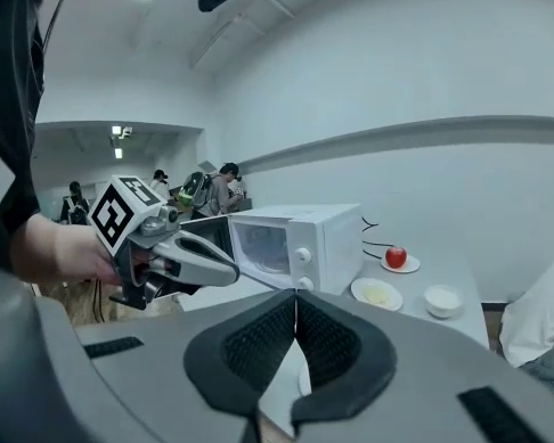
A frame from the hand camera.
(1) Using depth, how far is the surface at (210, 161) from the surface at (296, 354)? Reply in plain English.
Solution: The distance from the surface at (210, 161) to the surface at (296, 354) is 298.5 centimeters.
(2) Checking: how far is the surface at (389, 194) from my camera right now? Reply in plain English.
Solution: The camera sees the surface at (389, 194) at a depth of 116.8 centimeters.
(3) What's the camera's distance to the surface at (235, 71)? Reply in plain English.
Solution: From the viewpoint of this photo, the surface at (235, 71) is 205.4 centimeters away.
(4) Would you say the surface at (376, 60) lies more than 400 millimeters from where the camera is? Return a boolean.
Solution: True
